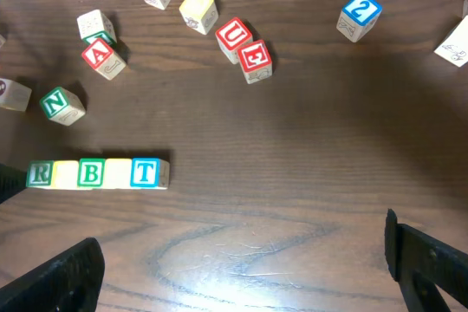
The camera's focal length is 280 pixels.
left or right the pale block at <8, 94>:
Left.
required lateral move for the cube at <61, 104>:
Left.
